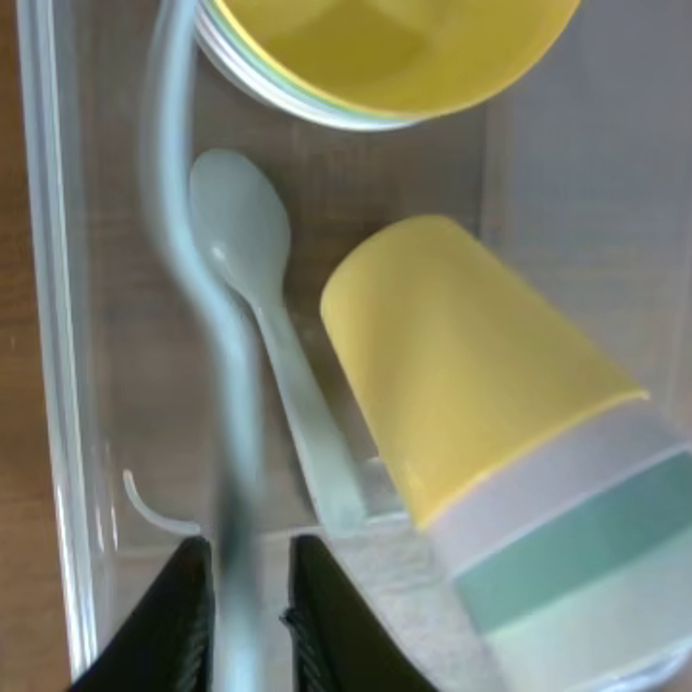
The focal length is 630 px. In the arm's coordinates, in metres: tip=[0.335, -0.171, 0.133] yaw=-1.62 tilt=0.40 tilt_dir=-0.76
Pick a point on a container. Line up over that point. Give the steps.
Container: at (604, 172)
Going straight down, the gripper lands at: (152, 379)
Error right in the image ≈ 0.198 m
Error up in the image ≈ 0.084 m
Image right, in the arm's axes = (cos(yaw), sin(yaw)) = (cos(-1.62), sin(-1.62)) = (-0.049, -0.999)
Image up, in the arm's axes = (-sin(yaw), cos(yaw)) = (0.999, -0.049)
Move = error right * image right + error up * image up = 0.198 * (-0.049, -0.999) + 0.084 * (0.999, -0.049) = (0.074, -0.202) m
Goal = tip + move = (0.335, -0.171) + (0.074, -0.202) = (0.409, -0.373) m
Distance to move = sqrt(0.074^2 + (-0.202)^2) = 0.215 m
Lined up already (within 0.02 m)? 0.215 >= 0.02, so no
